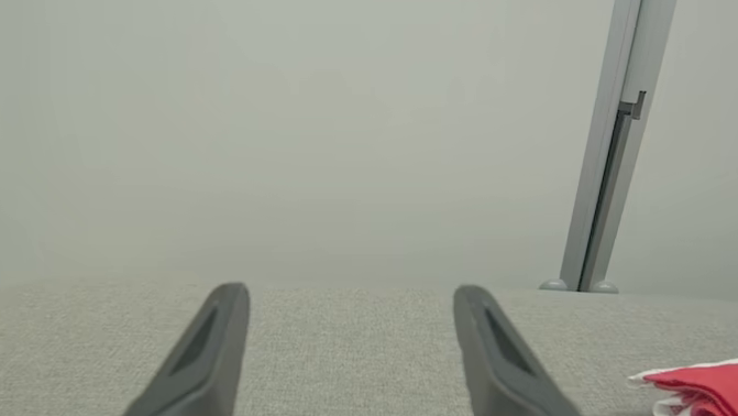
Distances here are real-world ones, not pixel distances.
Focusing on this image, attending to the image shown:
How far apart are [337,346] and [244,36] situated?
471 mm

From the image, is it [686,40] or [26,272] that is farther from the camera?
[26,272]

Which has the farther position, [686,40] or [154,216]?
[154,216]

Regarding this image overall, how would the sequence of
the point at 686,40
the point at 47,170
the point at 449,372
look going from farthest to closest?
the point at 47,170 > the point at 686,40 > the point at 449,372

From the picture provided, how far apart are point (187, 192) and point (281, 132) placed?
0.165 m

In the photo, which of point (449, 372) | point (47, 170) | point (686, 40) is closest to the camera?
point (449, 372)

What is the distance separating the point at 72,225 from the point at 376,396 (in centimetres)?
67.2

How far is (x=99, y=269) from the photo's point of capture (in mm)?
827

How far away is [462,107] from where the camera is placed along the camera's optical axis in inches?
27.88

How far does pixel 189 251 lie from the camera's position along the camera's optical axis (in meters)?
0.807

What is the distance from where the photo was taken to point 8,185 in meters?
0.791

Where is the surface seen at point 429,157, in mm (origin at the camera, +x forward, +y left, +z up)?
(733, -80, 66)

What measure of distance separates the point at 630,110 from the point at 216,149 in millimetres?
543

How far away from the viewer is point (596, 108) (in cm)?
69.9

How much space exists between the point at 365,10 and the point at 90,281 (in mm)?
437

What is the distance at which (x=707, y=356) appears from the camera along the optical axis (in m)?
0.364

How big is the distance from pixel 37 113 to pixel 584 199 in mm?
755

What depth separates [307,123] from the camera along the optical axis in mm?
729

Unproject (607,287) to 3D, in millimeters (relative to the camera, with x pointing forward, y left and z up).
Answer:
(781, -347, -116)

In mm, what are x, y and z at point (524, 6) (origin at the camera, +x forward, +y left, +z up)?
(665, -183, 237)

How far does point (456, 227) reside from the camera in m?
0.763

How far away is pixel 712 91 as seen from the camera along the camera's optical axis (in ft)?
2.243

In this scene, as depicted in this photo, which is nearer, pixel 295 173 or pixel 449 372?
pixel 449 372
